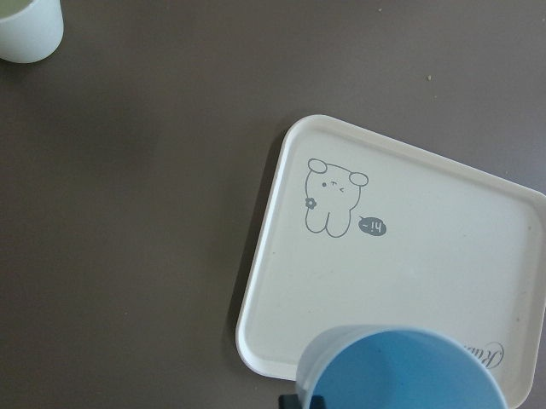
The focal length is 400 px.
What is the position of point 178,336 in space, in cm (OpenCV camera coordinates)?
(-7.4, 10.2, 30.9)

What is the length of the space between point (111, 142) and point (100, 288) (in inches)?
4.32

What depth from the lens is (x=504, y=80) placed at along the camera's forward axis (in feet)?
1.356

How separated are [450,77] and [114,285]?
362mm

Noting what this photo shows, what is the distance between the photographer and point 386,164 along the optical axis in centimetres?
36.7

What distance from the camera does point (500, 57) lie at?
0.413 meters

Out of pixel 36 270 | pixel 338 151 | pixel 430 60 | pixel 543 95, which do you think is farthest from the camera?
pixel 543 95

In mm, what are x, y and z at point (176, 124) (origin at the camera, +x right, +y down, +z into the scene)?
(-77, -65, 316)

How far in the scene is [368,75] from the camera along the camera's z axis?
14.48 inches

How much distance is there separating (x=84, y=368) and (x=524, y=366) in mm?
411

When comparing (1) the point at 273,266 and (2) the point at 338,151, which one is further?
(2) the point at 338,151

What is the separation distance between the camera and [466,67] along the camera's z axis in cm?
40.0

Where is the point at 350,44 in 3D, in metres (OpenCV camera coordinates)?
(0.070, -0.149, 0.364)

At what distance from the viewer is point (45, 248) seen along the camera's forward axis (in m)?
0.285

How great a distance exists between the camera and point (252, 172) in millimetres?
332

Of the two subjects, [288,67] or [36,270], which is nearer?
[36,270]

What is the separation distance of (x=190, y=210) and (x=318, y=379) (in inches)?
6.38

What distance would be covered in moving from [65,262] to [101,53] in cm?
15.9

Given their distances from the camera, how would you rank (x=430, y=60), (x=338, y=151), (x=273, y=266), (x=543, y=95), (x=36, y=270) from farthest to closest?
(x=543, y=95) → (x=430, y=60) → (x=338, y=151) → (x=273, y=266) → (x=36, y=270)

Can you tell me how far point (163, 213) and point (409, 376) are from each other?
8.07 inches

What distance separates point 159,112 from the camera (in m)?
0.313

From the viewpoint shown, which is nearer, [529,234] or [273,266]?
[273,266]

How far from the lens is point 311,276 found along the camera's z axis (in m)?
0.342
